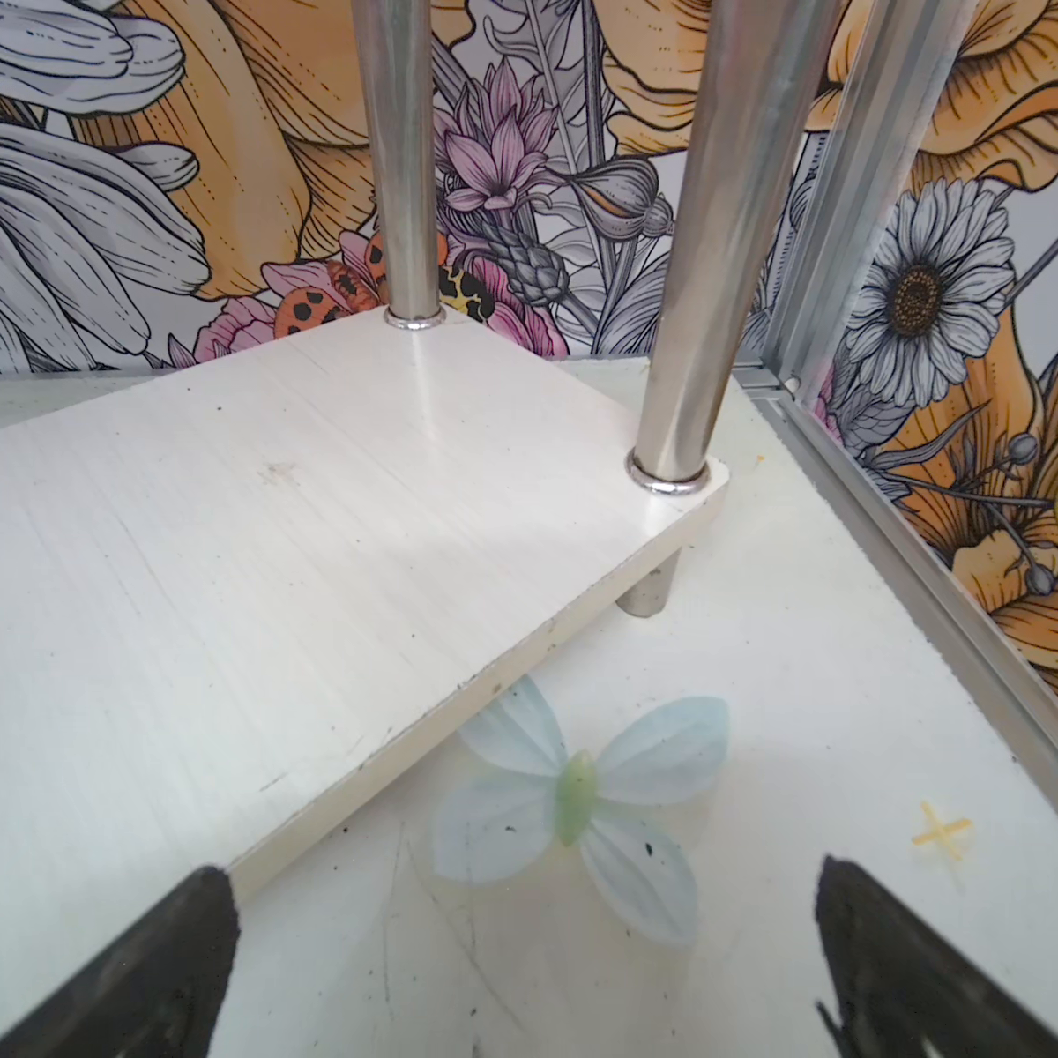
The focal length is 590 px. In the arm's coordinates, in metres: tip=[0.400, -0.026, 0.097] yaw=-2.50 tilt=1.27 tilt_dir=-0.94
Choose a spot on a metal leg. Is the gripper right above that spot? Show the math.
Metal leg: at (395, 38)
Spot straight below the gripper: (506, 1027)
Error right in the picture ~ -0.047 m
Error up in the picture ~ 0.260 m
Picture right, in the arm's axes = (cos(yaw), sin(yaw)) = (cos(-2.50), sin(-2.50)) = (-0.801, -0.598)
Picture up, in the arm's axes = (-sin(yaw), cos(yaw)) = (0.598, -0.801)
Move = error right * picture right + error up * picture up = -0.047 * (-0.801, -0.598) + 0.260 * (0.598, -0.801) = (0.193, -0.180) m
New position = tip + move = (0.400, -0.026) + (0.193, -0.180) = (0.593, -0.206) m
Distance to move = sqrt(0.193**2 + (-0.180)**2) = 0.264 m
Lined up (within 0.02 m)? 0.264 >= 0.02, so no
